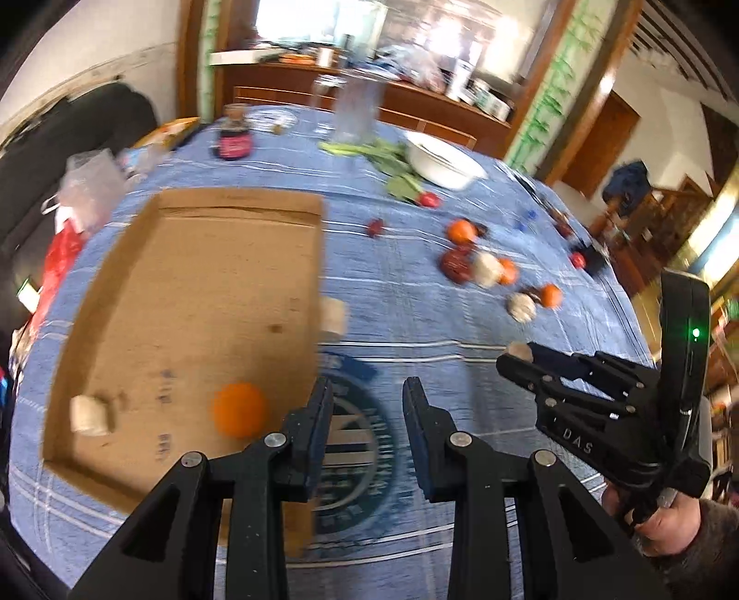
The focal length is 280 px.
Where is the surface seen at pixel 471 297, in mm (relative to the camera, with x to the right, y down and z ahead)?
(114, -15, 299)

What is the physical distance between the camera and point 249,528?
4.4 cm

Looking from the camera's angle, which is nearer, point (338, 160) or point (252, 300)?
point (252, 300)

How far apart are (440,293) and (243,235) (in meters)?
0.218

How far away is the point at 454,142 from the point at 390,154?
638 millimetres

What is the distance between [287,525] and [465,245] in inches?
13.17

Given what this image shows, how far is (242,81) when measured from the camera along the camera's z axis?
2.588ft

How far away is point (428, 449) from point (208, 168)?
1.437 ft

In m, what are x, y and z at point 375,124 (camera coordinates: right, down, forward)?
(0.012, -0.330, 0.425)

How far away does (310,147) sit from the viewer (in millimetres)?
428

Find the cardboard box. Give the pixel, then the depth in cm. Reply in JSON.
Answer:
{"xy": [208, 199], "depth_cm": 26.0}

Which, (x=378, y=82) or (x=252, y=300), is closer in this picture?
(x=252, y=300)

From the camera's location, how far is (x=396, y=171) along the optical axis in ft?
1.385

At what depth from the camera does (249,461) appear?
0.065 metres

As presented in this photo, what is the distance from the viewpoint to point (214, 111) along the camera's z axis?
92.9 centimetres

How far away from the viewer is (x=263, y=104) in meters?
0.862

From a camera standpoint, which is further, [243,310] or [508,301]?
[508,301]

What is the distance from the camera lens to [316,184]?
355mm
